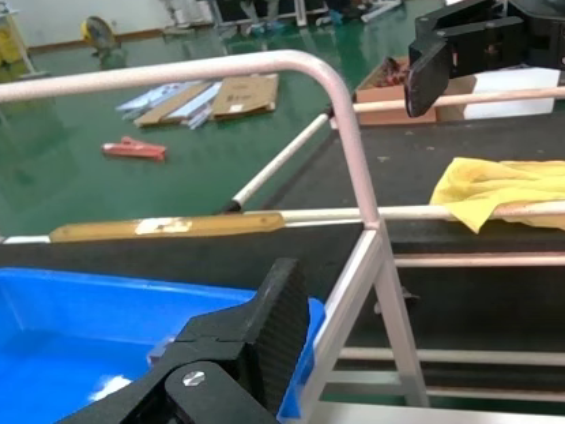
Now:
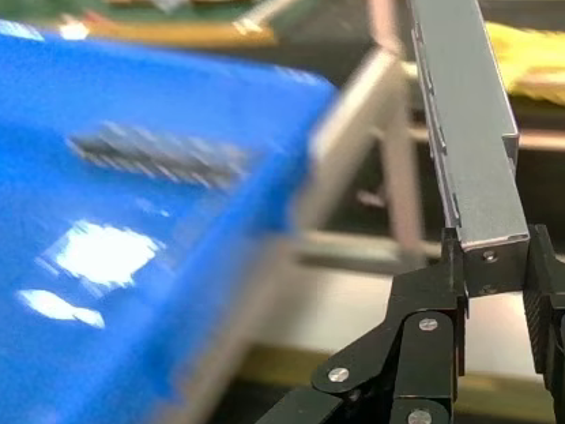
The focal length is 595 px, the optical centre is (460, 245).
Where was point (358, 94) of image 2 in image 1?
[351, 276]
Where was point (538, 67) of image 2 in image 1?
[508, 202]
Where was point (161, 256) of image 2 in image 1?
out of view
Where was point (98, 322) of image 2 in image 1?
out of view
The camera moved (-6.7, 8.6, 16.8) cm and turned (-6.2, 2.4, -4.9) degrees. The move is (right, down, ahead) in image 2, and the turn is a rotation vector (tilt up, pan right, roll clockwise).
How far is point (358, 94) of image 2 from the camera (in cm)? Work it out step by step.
In image 1: (351, 276)
Lens distortion: small
Corrected for the turn = (351, 276) rotated by (6.2, -2.4, 4.9) degrees = (325, 201)
Disparity in y = 201 - 94 = 107 px
Pixels from centre = 201 - 245 = -44 px
Depth = (focal length * move down - pixels from centre * move ahead) / disparity = (595 * 8.6 - (-44) * 16.8) / 107 = (5117 - (-739.2)) / 107 = 5856.2 / 107 = 54.7 cm
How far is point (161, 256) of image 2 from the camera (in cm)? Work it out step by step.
In image 1: out of view, so can't triangulate
Estimated depth: about 33.4 cm
